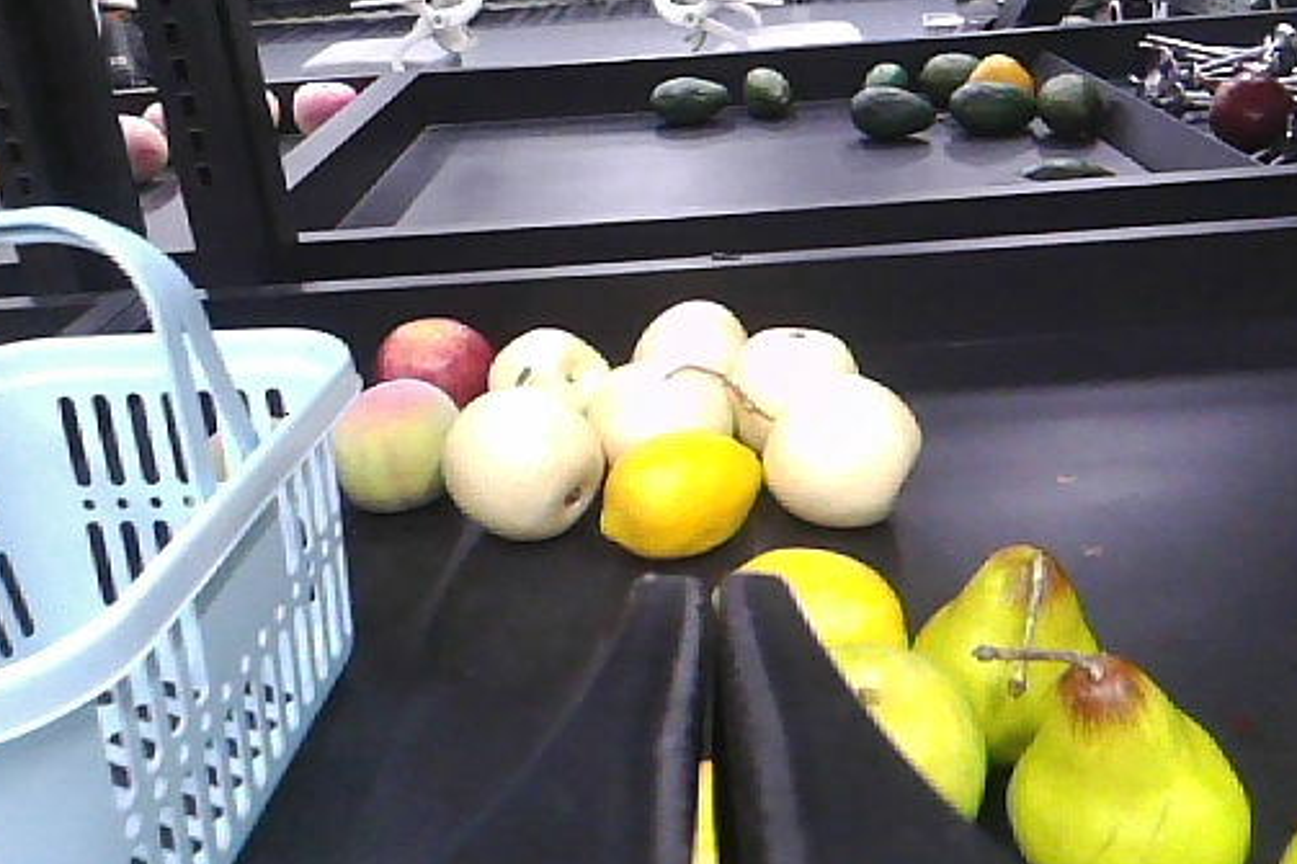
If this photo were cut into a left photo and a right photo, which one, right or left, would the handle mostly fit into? left
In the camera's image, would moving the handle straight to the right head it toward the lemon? yes
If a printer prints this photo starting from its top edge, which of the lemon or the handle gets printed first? the handle
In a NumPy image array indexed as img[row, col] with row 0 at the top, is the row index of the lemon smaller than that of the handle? no
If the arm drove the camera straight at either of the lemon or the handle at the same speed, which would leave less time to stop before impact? the handle
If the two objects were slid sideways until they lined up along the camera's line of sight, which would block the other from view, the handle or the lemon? the handle
